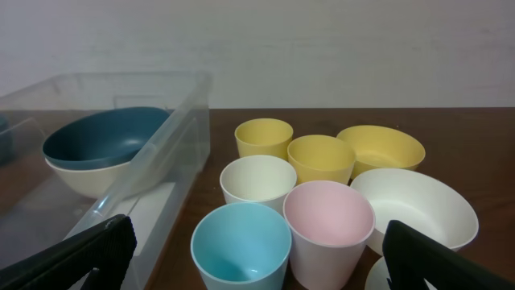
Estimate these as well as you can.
side shift to align with the pink cup at [330, 217]: 7 centimetres right
fingertip distance (the light blue cup at [242, 234]): 16 centimetres
measured depth of the white bowl at [410, 198]: 32 centimetres
